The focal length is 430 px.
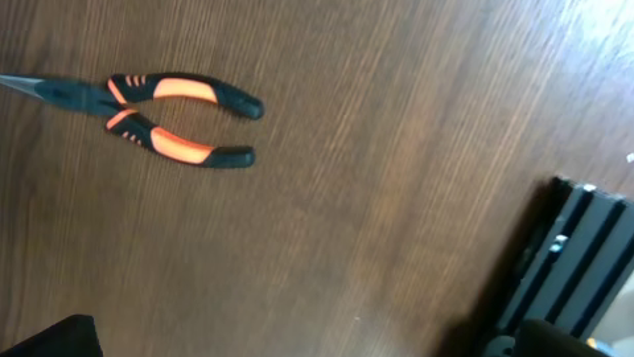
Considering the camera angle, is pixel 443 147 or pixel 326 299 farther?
pixel 326 299

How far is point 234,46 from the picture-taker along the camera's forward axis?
0.817 feet

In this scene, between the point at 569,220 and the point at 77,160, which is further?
the point at 77,160

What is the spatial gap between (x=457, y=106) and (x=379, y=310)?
147 millimetres

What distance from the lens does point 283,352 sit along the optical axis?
1.041 feet

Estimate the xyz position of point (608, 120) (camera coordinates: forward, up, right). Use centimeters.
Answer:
(25.1, 3.3, 16.9)

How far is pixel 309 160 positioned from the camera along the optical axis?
269 millimetres

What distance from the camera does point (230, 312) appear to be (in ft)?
1.012

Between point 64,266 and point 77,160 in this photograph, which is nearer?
point 77,160

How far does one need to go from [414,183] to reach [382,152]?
0.093 ft

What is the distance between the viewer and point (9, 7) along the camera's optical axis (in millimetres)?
248

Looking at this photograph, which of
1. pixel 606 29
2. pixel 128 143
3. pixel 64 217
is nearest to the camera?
pixel 606 29

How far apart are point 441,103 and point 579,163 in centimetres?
9.1

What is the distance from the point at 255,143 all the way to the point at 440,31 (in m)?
0.126

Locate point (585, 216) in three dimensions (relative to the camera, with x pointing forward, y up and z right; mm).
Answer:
(250, -22, 155)

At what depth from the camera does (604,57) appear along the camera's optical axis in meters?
0.241

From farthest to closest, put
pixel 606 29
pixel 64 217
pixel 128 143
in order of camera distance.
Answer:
pixel 64 217
pixel 128 143
pixel 606 29

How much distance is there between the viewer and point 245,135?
26.6 cm

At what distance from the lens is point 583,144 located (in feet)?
0.841

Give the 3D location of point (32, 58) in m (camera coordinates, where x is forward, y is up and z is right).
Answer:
(0.257, 0.074, -0.175)

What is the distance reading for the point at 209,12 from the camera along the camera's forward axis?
24.4 cm

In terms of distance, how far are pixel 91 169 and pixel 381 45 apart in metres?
0.201

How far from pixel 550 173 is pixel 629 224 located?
0.163 ft
